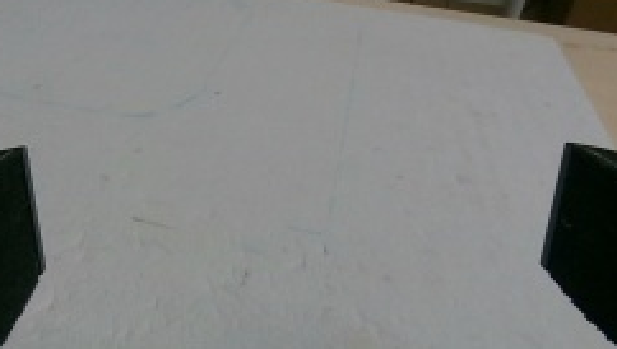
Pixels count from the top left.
At what distance from the camera does the spot at pixel x=539, y=235 appear?
1: 14.2 inches 2: 8.3 inches
Answer:
2: 8.3 inches
What's the length of the vector from the spot at pixel x=212, y=136 to the spot at pixel x=136, y=98?
1: 1.9 inches 2: 1.1 inches
Answer:
1: 1.9 inches
How far is the spot at pixel x=230, y=164 from me, looking through this camera?
1: 8.7 inches 2: 74.8 inches 3: 17.8 inches 4: 36.4 inches
Answer:
1: 8.7 inches
In this picture, how far from the camera is the spot at pixel x=529, y=161?
1: 14.9 inches 2: 22.1 inches 3: 32.8 inches 4: 10.0 inches
Answer:
4: 10.0 inches
How far off is the spot at pixel x=136, y=98 from whoever took this picture?
1: 10.0 inches 2: 3.0 inches 3: 4.5 inches 4: 6.7 inches
Answer:
1: 10.0 inches
does the spot at pixel x=610, y=19 sit closer to the lens than the spot at pixel x=72, y=161 does
1: No 2: Yes
Answer:
1: No
Estimate the true distance between the spot at pixel x=539, y=235 and the spot at pixel x=230, y=164.
1: 8.5 inches 2: 4.6 inches 3: 2.5 inches
Answer:
2: 4.6 inches
please estimate depth for the spot at pixel x=212, y=136
1: 34.1 inches 2: 65.5 inches 3: 17.8 inches 4: 9.3 inches
Answer:
4: 9.3 inches
